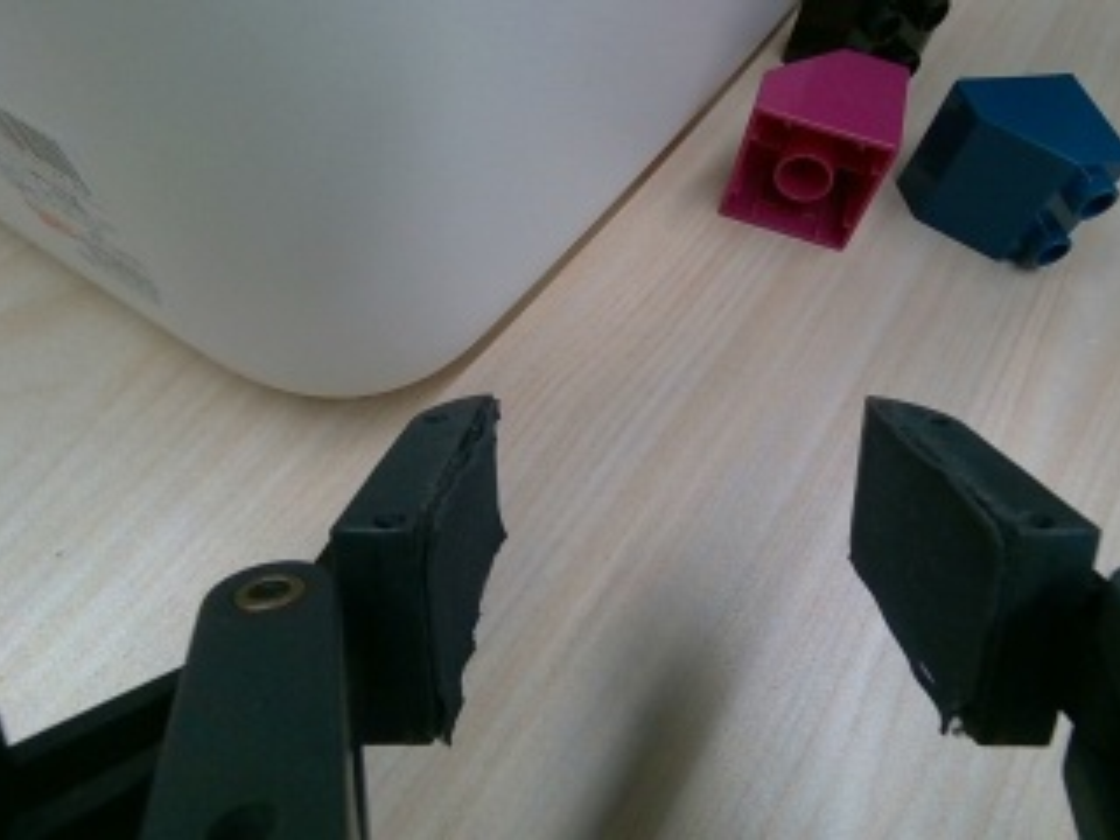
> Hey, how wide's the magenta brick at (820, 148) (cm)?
3.1 cm
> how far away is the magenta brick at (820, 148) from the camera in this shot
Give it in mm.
164 mm
